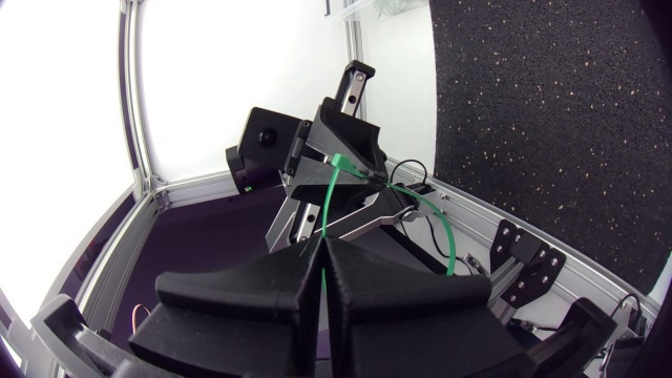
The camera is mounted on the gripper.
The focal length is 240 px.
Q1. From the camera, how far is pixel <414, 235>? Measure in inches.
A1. It's about 26.7 in away.

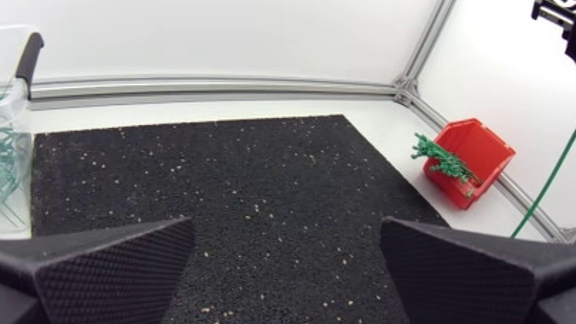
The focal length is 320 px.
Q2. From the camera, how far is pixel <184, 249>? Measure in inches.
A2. It's about 3.5 in away.

